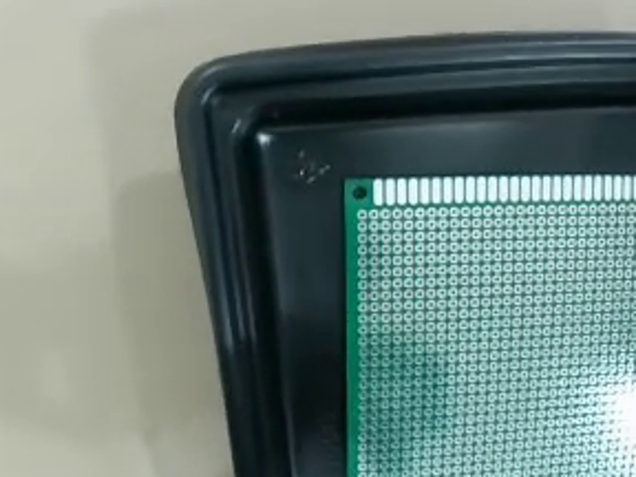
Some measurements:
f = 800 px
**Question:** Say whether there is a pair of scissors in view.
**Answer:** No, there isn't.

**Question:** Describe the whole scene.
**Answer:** A green perforated circuit board with rows of small ringed holes lies in a black tray with rounded, ridged edges. The tray sits on a plain beige surface, and a bright glare shows on the board at the right side of the photo.

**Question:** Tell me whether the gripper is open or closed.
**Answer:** I can't tell, because no gripper fingers are visible in the photo.

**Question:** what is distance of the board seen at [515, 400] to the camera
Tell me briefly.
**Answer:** It's 18.0 cm away.

